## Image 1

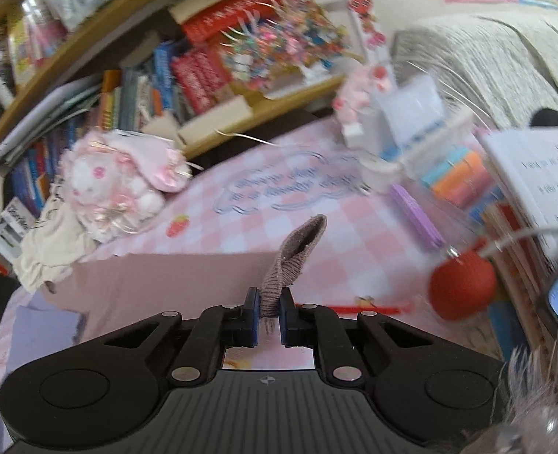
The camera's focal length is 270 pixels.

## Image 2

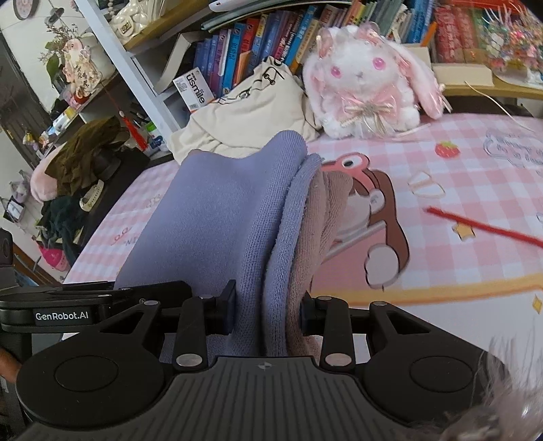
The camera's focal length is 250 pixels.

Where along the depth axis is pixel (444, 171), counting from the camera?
24.6 centimeters
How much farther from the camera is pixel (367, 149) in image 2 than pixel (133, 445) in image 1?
30.3 centimeters
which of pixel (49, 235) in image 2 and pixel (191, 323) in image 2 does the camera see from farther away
Pixel (49, 235) in image 2
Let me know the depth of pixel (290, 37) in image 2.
38.4 centimeters
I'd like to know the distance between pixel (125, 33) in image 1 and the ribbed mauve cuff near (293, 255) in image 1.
52.3 centimeters
